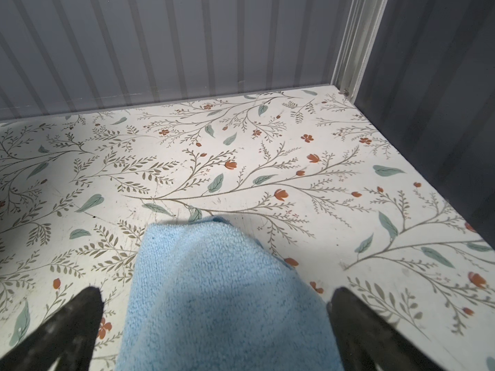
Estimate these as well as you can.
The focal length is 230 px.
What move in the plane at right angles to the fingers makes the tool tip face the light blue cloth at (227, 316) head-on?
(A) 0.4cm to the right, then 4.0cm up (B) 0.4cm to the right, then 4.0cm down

B

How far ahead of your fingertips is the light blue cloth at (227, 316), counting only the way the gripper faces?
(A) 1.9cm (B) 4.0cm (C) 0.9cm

A

